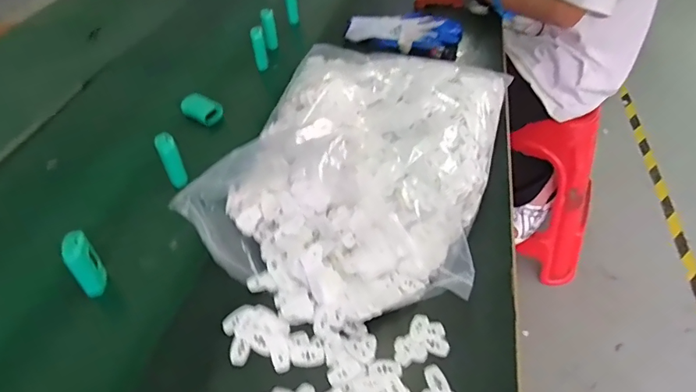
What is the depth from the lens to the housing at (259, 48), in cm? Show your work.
Opposite edges: (254, 26), (263, 71)
Physical size parallel to the image plane ≈ 8.4 cm
Size in pixels = √((263 - 254)² + (71 - 26)²) = 46 px
Focal length ≈ 490 px
Depth = focal length × physical size / size in pixels = 490 × 8.4 / 46 = 89.5 cm
